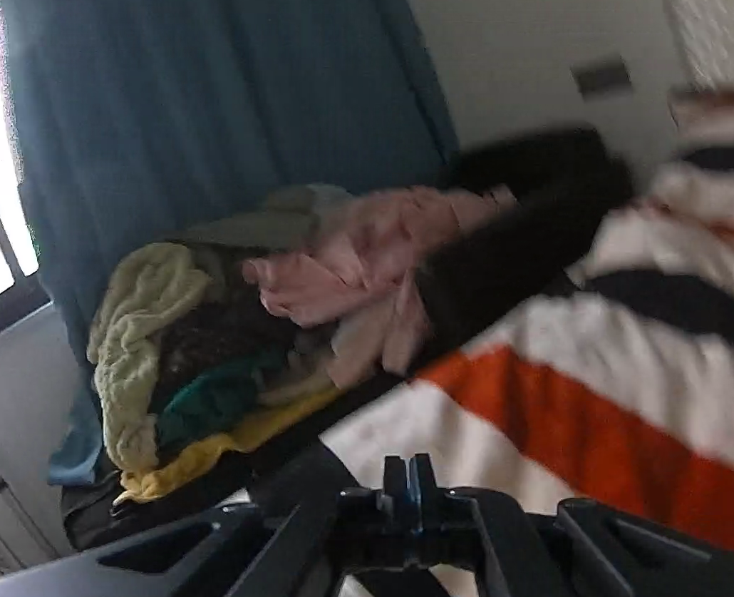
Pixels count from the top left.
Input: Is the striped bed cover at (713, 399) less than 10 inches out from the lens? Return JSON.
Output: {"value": false}
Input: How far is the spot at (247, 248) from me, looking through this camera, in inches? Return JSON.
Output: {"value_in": 51.3}
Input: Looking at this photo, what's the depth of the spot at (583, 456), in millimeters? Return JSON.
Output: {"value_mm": 347}
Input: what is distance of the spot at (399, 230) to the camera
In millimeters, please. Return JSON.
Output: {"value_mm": 1220}
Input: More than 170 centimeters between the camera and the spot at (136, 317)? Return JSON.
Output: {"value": false}
